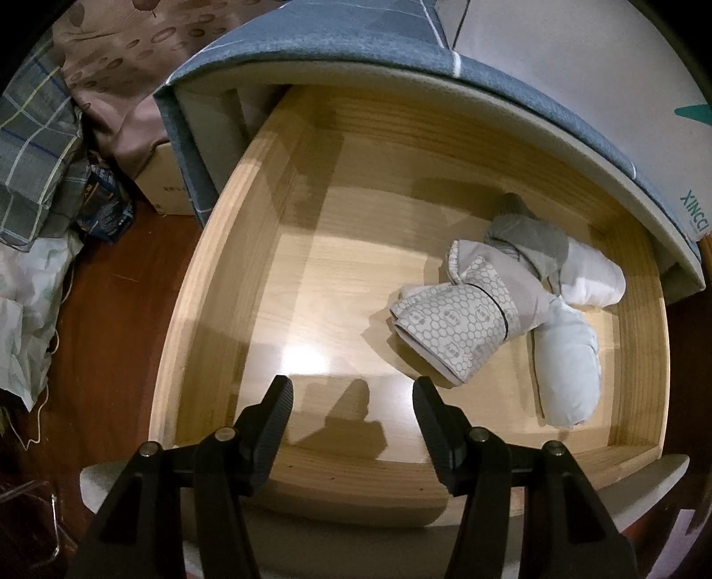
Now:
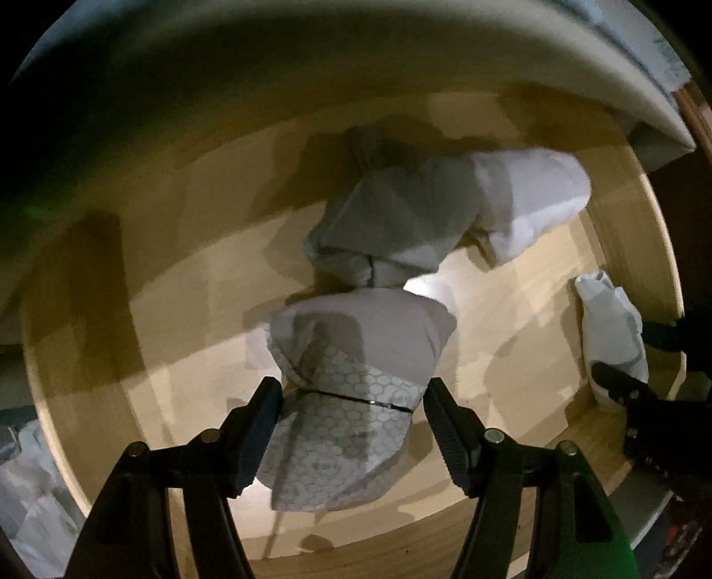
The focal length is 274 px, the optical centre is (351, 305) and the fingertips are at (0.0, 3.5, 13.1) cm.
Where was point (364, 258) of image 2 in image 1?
[515, 251]
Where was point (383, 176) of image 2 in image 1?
[531, 221]
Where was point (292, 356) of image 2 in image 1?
[461, 263]
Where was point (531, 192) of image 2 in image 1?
[591, 267]
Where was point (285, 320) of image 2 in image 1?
[470, 244]
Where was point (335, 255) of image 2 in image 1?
[500, 242]
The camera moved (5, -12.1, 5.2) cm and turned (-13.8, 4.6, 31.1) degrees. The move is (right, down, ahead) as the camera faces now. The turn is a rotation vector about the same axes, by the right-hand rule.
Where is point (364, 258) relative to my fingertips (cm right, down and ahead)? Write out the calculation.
Match in image 1: (515, 251)
Lens distortion: too large to triangulate
Depth ≈ 12.1 cm
Right of the camera = (x - centre x) * depth / focal length = (364 - 351) * 12.1 / 274 = 0.6 cm
Down from the camera = (y - centre y) * depth / focal length = (258 - 305) * 12.1 / 274 = -2.1 cm
From the fingertips = (right, down, depth) - fingertips = (0.6, -2.1, 12.1) - (0.0, 3.5, 13.1) = (0.6, -5.6, -1.0) cm
If I closed now, would that point be between the fingertips? no
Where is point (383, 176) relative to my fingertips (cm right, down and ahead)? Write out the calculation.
Match in image 1: (531, 221)
Lens distortion: too large to triangulate
Depth ≈ 11.9 cm
Right of the camera ≈ 1.5 cm
Down from the camera ≈ -6.2 cm
From the fingertips = (right, down, depth) - fingertips = (1.5, -6.2, 11.9) - (0.0, 3.5, 13.1) = (1.5, -9.7, -1.2) cm
If I closed now, would that point be between the fingertips? no
